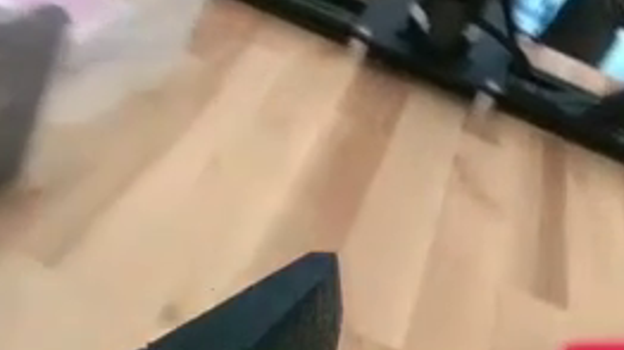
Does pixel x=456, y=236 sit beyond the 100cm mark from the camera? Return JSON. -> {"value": false}
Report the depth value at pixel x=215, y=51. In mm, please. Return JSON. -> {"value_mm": 553}
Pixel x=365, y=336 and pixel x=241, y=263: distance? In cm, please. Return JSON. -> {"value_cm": 7.0}
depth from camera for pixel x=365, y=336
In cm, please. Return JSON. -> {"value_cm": 37.0}
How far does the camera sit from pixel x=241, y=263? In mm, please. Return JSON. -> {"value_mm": 389}
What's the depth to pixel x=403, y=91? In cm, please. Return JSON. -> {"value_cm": 58.4}
